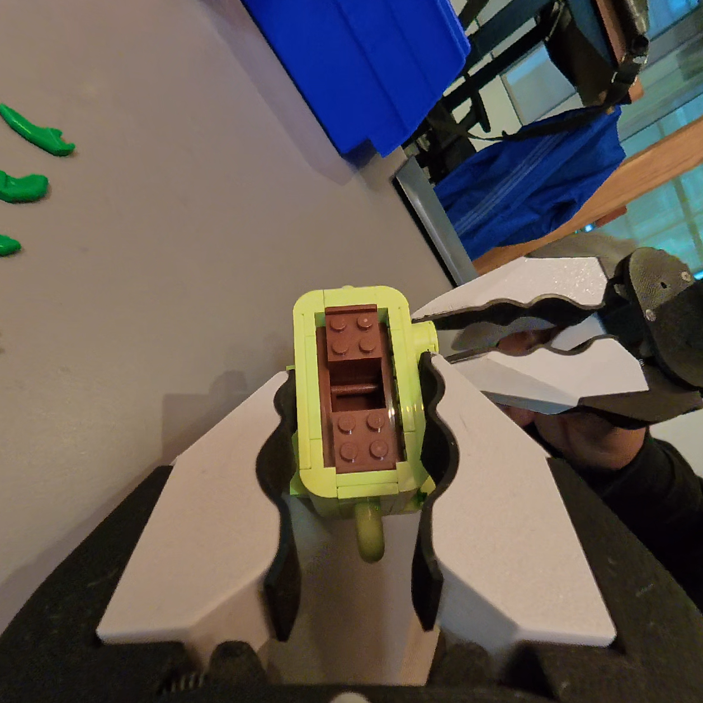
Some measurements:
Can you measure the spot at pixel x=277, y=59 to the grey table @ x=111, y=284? 26.7 cm
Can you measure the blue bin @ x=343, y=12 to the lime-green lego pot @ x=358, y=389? 28.4 cm
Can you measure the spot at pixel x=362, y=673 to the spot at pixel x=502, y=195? 188.4 cm
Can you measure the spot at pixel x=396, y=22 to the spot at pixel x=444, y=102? 239.7 cm
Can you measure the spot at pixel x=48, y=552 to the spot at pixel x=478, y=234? 199.7 cm
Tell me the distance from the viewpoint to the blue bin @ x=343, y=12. 31.7 cm
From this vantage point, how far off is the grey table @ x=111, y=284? 14.5 cm
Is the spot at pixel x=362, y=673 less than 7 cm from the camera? no
